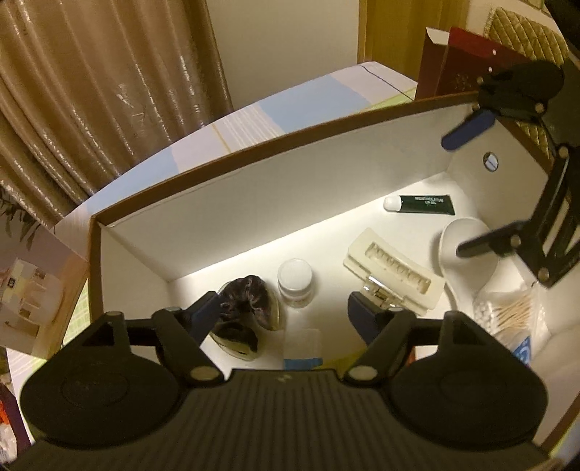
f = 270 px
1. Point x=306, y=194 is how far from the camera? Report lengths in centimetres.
21.3 cm
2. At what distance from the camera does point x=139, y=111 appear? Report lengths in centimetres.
100.8 cm
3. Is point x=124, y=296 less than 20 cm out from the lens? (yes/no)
yes
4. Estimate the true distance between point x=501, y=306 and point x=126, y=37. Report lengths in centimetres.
128.3 cm
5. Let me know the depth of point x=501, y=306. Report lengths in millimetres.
170 mm
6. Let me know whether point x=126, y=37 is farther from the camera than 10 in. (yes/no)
yes
